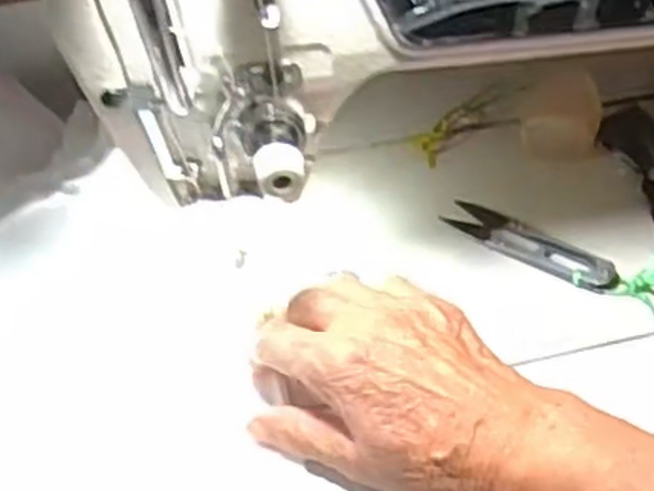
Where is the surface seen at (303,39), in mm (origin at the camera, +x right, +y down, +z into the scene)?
(-7, -73, 335)

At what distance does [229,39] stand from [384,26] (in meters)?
0.054

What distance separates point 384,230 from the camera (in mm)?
473

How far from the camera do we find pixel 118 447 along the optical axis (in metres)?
0.379

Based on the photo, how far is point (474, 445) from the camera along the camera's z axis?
1.087 feet

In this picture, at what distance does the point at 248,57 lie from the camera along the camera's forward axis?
0.337 metres

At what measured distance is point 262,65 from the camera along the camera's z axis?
1.112 ft

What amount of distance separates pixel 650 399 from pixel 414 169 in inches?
7.42

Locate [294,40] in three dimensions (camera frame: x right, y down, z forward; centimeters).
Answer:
(-1.0, -7.2, 33.5)

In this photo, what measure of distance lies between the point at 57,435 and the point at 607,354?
0.237m

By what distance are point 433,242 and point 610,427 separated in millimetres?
164

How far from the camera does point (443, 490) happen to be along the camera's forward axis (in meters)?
0.337

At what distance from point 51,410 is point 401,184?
21.3 centimetres

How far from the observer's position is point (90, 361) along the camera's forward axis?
400 mm

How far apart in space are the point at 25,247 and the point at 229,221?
0.112 meters

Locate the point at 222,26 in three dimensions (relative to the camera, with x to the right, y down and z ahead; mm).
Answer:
(-34, -75, 330)

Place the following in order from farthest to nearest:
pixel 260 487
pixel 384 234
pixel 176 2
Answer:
pixel 384 234 → pixel 260 487 → pixel 176 2

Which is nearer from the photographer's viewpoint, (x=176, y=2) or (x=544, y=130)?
(x=176, y=2)

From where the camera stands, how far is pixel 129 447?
14.98 inches

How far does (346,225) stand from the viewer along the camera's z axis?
1.558 feet

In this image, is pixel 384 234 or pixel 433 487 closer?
pixel 433 487

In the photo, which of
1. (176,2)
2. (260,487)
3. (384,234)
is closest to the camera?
(176,2)

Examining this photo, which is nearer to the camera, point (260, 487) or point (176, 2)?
point (176, 2)
